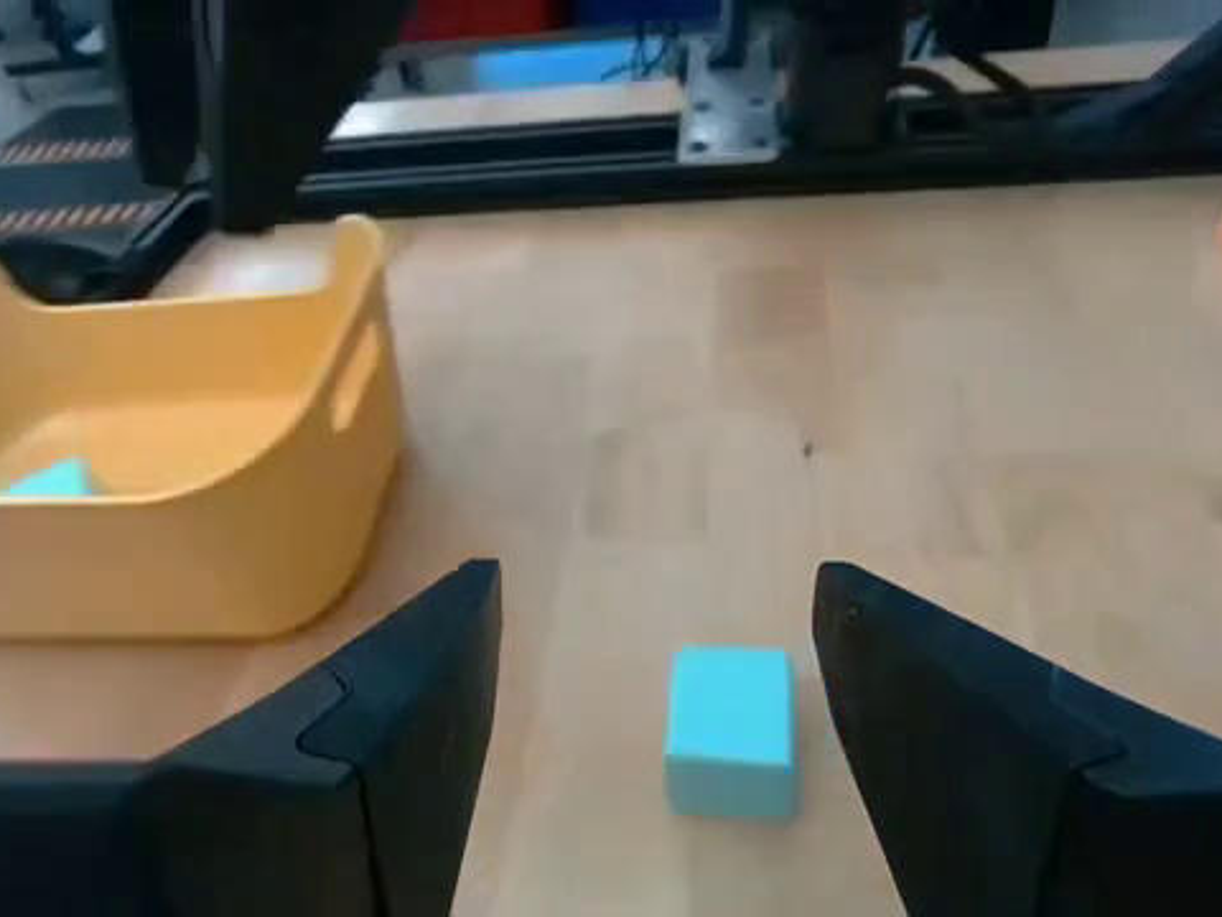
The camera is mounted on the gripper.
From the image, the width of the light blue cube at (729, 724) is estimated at 0.029 meters.
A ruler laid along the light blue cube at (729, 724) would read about 0.041 meters.
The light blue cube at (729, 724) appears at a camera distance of 0.193 meters.
